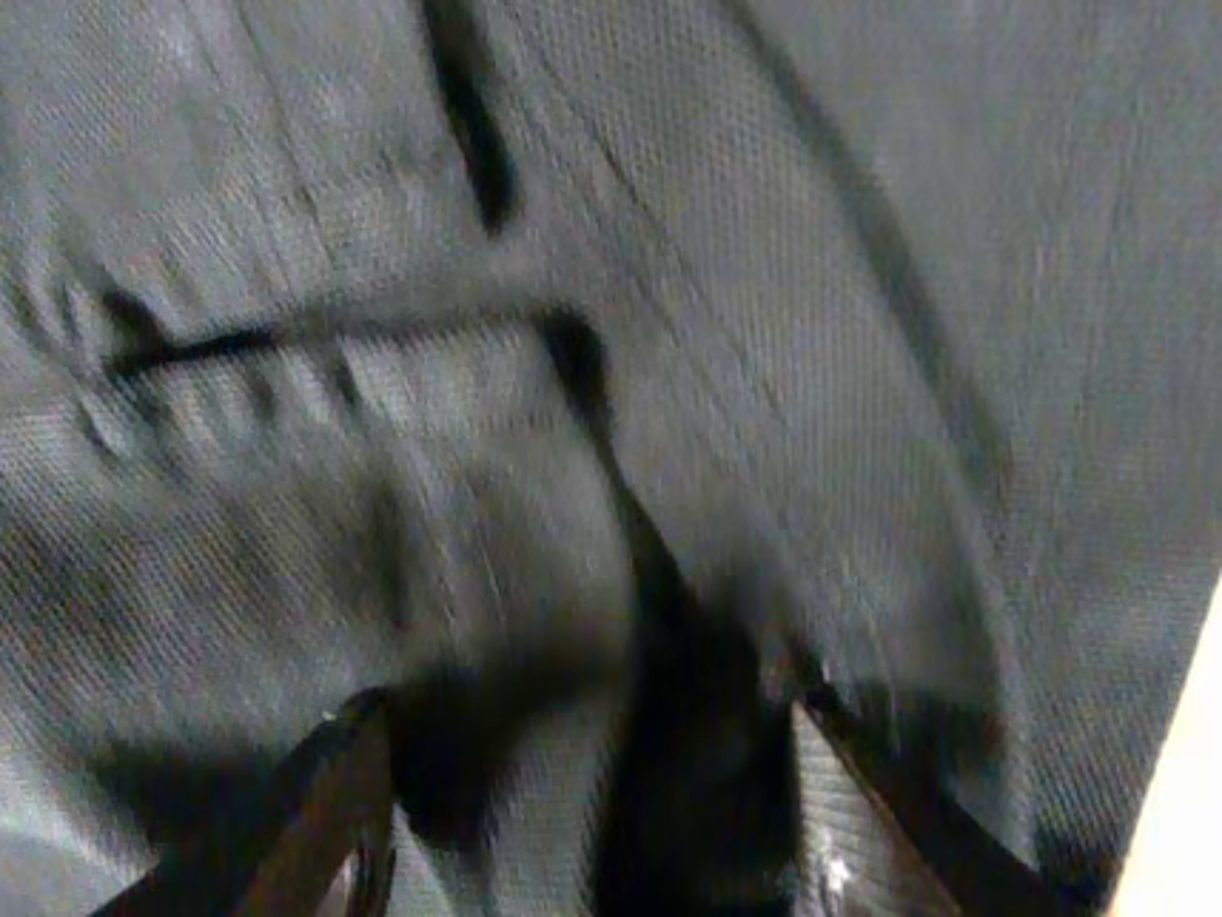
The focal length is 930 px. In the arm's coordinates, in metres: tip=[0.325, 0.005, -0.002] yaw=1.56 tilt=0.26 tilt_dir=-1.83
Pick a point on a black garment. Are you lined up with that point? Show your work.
Black garment: pixel (488, 303)
Spot straight below the gripper: (613, 726)
Error right in the image ≈ -0.014 m
Error up in the image ≈ 0.043 m
Image right, in the arm's axes = (cos(yaw), sin(yaw)) = (cos(1.56), sin(1.56)) = (0.011, 1.000)
Image up, in the arm's axes = (-sin(yaw), cos(yaw)) = (-1.000, 0.011)
Move = error right · image right + error up · image up = -0.014 · (0.011, 1.000) + 0.043 · (-1.000, 0.011) = (-0.043, -0.014) m
Target = tip + move = (0.325, 0.005) + (-0.043, -0.014) = (0.282, -0.009) m
Length of the move = √((-0.043)² + (-0.014)²) = 0.045 m
Lined up (within 0.02 m)? 0.045 ≥ 0.02, so no
